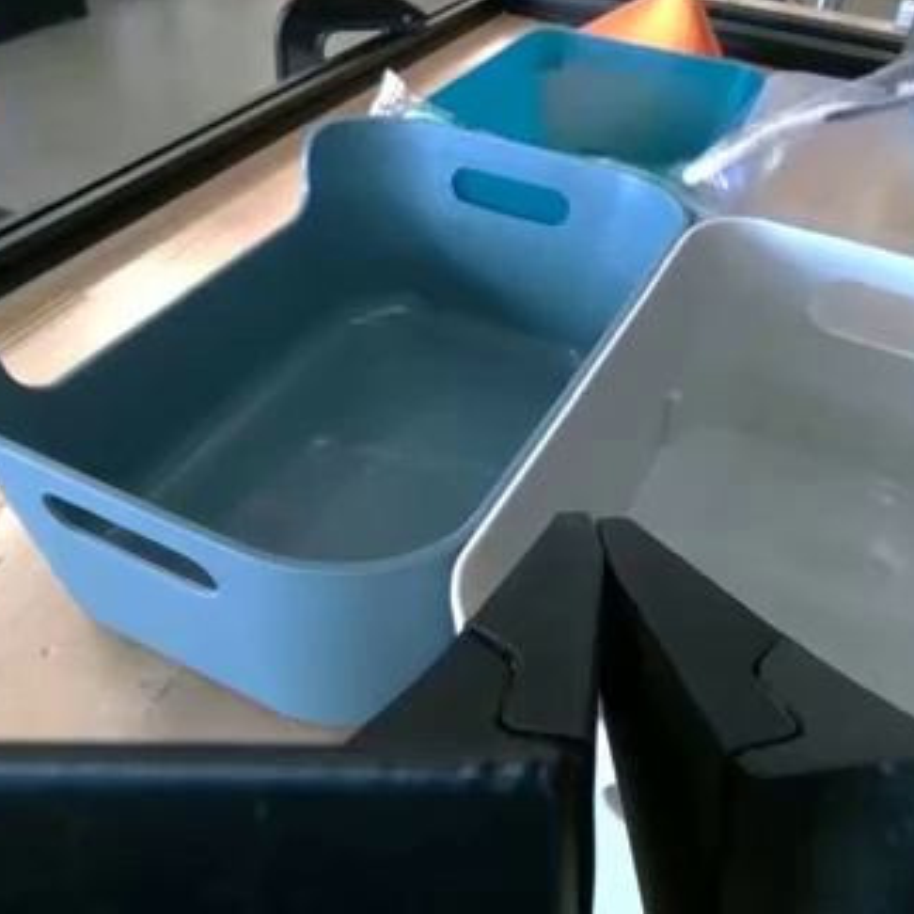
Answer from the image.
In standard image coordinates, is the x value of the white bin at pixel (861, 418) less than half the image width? no
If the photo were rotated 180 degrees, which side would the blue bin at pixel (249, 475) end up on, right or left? right
